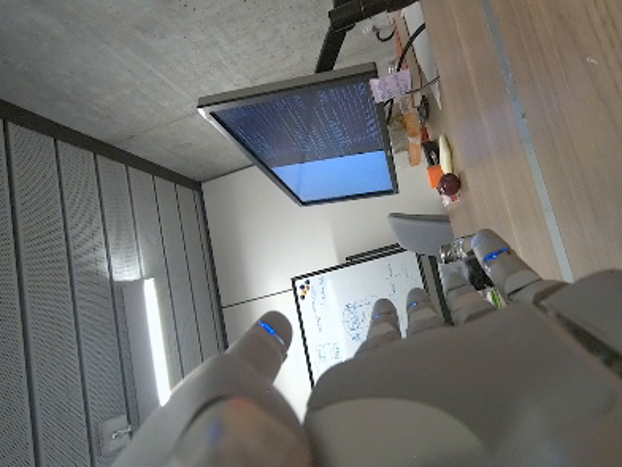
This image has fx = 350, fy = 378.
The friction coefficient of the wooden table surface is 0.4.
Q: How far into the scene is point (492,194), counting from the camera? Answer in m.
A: 0.39 meters
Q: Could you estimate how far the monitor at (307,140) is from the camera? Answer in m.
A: 0.86 meters
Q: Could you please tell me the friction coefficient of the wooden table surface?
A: The friction coefficient of the wooden table surface is 0.4.
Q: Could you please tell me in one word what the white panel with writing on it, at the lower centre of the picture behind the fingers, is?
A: Whiteboard
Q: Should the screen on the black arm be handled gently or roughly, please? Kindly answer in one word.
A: Gently
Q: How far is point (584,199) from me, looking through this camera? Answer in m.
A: 0.19 meters
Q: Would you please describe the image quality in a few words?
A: Slightly soft and grainy
